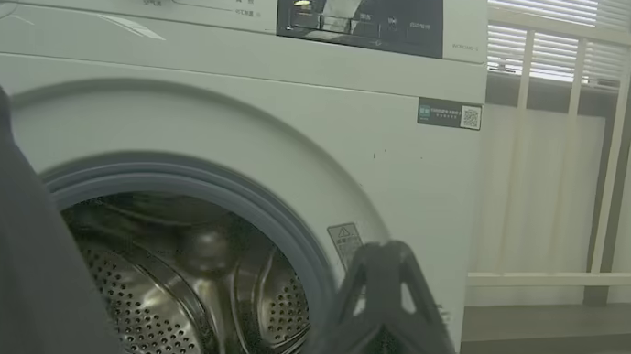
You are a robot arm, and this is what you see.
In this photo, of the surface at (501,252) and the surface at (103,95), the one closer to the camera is the surface at (103,95).
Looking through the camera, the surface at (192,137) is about 38.9 centimetres away.
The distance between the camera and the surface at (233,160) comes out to 39.8 centimetres.
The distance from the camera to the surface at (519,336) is 125.2 centimetres.
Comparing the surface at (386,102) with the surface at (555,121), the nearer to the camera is the surface at (386,102).
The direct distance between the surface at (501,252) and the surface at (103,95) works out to 124.0 centimetres.
